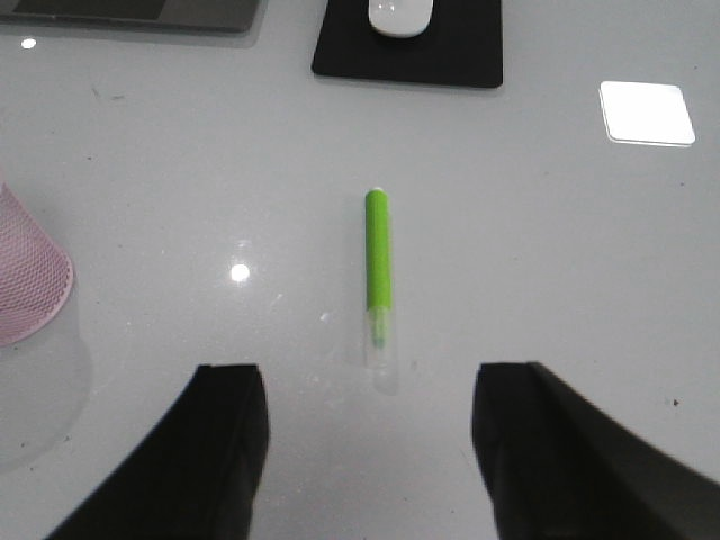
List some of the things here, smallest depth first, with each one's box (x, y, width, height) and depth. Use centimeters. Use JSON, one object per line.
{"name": "pink mesh cup", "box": [0, 182, 73, 164], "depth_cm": 33.6}
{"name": "green pen", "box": [364, 188, 30, 179], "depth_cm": 34.6}
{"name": "black mouse pad", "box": [312, 0, 191, 88], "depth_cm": 49.8}

